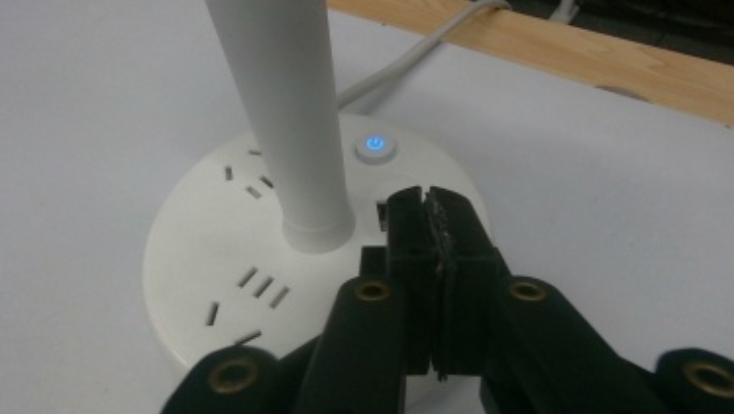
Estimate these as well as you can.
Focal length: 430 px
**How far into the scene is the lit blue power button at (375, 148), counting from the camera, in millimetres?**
160

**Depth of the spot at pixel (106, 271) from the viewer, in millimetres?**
169

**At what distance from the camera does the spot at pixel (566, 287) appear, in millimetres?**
159

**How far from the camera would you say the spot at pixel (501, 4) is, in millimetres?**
322

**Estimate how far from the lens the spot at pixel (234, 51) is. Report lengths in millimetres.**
86

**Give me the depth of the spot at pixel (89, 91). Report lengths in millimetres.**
240

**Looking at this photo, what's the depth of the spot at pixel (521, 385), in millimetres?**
65

